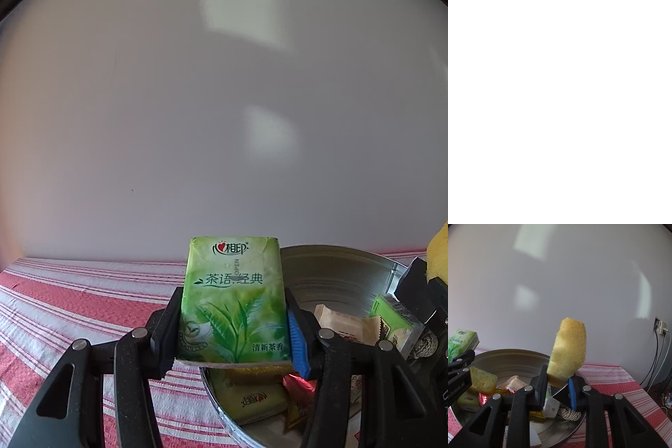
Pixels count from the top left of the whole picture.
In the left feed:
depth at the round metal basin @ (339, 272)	25.6 cm
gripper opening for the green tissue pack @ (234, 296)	4.8 cm
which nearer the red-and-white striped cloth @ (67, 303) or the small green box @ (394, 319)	The small green box
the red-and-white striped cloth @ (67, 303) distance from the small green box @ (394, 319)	42.9 cm
